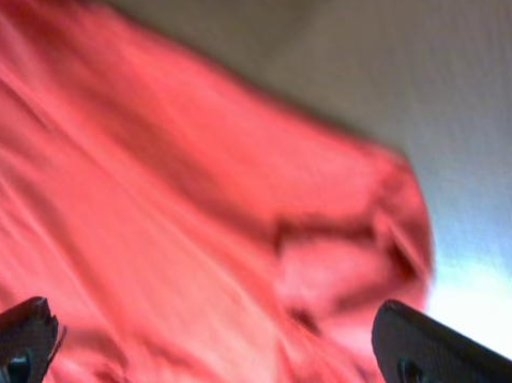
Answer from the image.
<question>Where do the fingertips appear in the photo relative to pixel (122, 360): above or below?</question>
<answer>Above.</answer>
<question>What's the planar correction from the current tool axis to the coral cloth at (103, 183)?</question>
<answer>Left by 7.4 cm, then down by 2.1 cm.</answer>
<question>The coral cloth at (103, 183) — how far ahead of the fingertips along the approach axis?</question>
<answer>14.0 cm.</answer>
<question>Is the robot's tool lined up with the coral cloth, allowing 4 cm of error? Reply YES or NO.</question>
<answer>NO.</answer>
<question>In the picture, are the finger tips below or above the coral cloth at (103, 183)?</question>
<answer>Below.</answer>
